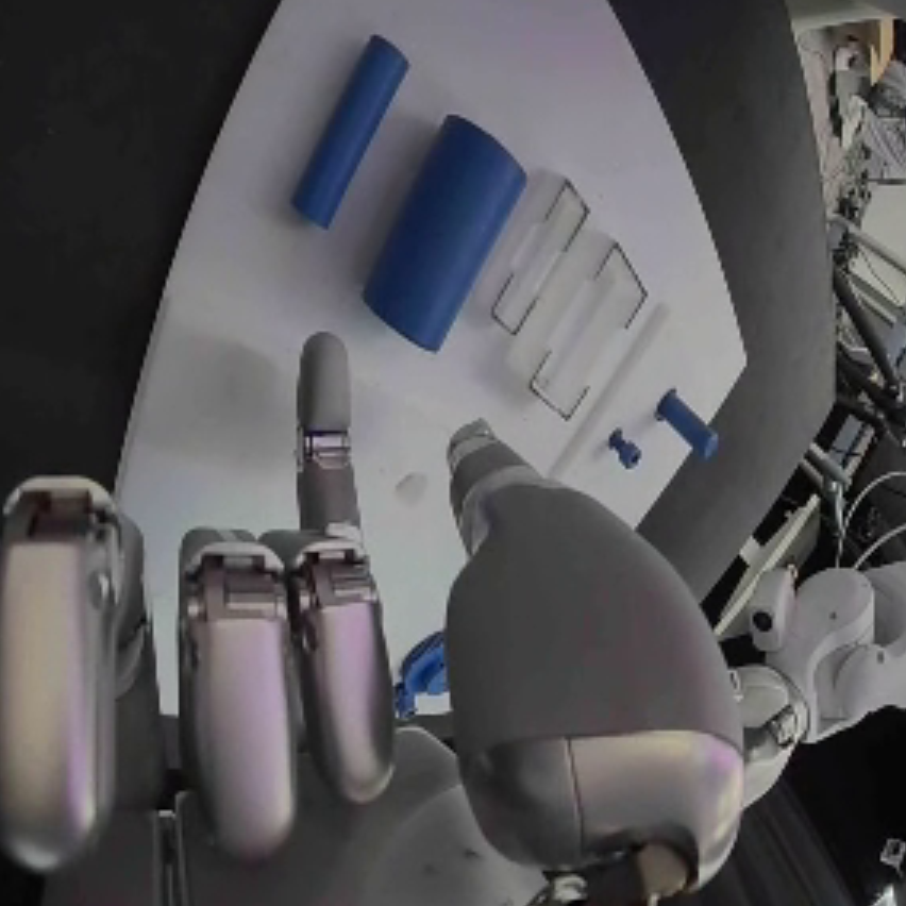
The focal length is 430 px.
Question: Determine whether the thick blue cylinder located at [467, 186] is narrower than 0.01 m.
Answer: no

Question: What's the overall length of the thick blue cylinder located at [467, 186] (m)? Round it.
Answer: 0.06

